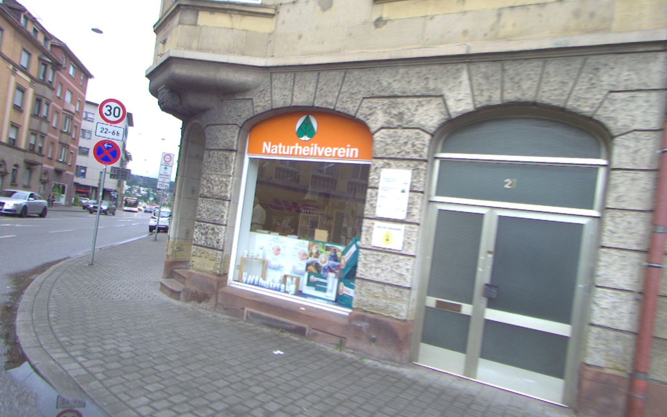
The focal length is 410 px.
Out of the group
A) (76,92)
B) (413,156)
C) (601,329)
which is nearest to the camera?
(601,329)

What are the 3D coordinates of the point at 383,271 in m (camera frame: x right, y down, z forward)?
(0.63, 0.77, 5.18)

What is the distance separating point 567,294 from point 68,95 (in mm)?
57177

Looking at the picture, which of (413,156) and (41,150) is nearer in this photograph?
(413,156)

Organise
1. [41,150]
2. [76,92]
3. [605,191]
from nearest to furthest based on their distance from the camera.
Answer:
[605,191] < [41,150] < [76,92]

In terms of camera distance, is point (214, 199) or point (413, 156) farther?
point (214, 199)

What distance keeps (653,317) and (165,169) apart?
20080 mm

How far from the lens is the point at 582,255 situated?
4361mm

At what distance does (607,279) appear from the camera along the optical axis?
4.07 meters

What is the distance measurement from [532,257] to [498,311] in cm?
73

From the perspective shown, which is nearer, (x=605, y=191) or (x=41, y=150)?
(x=605, y=191)

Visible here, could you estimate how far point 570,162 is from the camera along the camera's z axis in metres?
4.59

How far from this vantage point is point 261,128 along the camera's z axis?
6651 mm

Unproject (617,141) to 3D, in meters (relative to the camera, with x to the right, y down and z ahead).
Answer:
(2.88, -0.65, 4.18)

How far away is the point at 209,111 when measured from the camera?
274 inches

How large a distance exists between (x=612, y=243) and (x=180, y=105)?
21.4 ft

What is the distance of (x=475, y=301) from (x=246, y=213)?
386 centimetres

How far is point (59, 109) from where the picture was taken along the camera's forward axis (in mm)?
46238

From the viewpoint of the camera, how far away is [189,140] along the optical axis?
795 centimetres

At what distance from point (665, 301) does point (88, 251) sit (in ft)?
47.8

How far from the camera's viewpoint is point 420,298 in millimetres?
5237

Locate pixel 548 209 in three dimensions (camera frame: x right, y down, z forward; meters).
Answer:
(2.47, 0.01, 4.70)

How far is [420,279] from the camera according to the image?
525 cm
